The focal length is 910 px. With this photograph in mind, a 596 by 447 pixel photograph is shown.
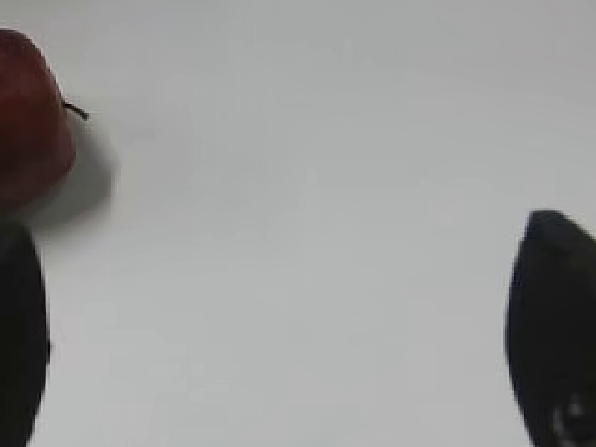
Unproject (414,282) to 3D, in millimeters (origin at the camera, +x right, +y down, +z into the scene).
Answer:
(47, 23, 372)

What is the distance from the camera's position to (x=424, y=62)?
1.409 ft

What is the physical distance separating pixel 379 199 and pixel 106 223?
11.5 centimetres

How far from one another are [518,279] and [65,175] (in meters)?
0.29

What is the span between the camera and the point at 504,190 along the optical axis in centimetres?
39.5

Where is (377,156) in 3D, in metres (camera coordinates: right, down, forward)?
(0.035, -0.029, 0.402)

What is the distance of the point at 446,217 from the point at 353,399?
0.288 ft

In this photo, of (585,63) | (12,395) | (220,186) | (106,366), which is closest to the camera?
(12,395)

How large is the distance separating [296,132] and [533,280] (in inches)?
11.88

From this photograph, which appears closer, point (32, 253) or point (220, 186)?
point (32, 253)

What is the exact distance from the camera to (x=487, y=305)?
14.46 inches

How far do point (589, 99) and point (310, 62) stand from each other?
5.14 inches

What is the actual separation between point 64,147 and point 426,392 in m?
0.17

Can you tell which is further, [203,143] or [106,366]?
[203,143]

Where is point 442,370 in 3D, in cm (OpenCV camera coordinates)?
(5.4, 5.4, 35.4)

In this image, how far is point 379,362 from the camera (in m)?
0.35

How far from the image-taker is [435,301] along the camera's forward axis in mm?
368

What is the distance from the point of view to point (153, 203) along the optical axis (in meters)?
0.39

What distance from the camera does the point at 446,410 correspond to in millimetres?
346

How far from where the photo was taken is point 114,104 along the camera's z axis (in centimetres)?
41.4

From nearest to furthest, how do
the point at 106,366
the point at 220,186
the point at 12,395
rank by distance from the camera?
the point at 12,395
the point at 106,366
the point at 220,186

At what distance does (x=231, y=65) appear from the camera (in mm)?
426

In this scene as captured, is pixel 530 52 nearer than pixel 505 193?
No
